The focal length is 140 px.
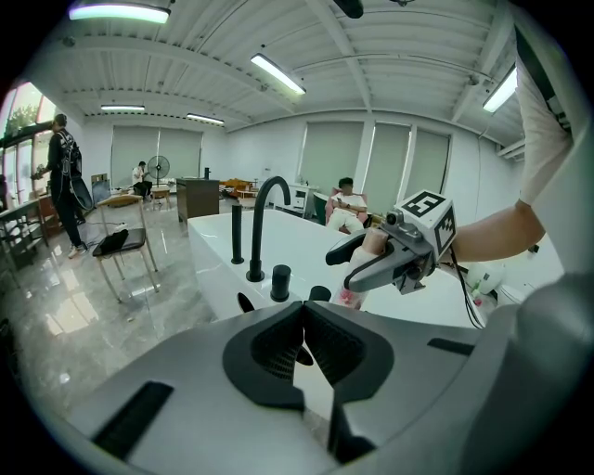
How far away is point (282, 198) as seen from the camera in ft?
11.516

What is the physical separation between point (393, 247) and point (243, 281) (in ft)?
1.237

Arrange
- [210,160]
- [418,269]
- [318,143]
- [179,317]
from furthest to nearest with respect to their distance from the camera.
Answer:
[210,160]
[318,143]
[179,317]
[418,269]

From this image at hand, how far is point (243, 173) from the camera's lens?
4779 millimetres

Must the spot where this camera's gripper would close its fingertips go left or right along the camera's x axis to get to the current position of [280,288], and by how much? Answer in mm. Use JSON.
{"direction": "left", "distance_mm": 50}

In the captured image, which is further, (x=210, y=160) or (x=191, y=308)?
(x=210, y=160)

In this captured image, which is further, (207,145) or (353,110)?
(207,145)

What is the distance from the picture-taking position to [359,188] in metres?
2.916

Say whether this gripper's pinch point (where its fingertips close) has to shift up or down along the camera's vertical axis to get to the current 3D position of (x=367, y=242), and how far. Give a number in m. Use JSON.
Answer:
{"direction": "up", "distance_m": 0.044}

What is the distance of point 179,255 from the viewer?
49.21 inches

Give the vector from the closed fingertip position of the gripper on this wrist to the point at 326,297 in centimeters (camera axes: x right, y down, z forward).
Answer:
(4.5, 6.2, 13.7)

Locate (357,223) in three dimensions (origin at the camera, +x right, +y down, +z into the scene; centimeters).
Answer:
(75.2, -16.2, 167.9)

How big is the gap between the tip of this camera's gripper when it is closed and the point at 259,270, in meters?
0.305

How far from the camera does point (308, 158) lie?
11.372ft

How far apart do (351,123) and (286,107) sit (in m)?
1.641

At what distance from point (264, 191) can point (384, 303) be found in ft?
1.720

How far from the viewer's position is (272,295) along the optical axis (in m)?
0.343

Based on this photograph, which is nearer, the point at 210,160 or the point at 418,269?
the point at 418,269

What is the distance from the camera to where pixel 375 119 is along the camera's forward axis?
7.555 feet

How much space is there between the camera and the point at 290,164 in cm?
370.8

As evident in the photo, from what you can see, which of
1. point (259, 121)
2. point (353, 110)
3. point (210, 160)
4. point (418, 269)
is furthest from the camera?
point (210, 160)

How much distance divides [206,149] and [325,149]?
4426 millimetres

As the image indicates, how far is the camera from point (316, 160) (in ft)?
11.076

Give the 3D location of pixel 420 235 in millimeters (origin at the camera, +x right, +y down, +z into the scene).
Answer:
(162, -1, 150)

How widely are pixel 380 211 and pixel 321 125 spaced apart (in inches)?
103.58

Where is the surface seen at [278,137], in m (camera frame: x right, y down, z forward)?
(-0.580, -2.971, 3.694)

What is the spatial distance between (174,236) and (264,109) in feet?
13.580
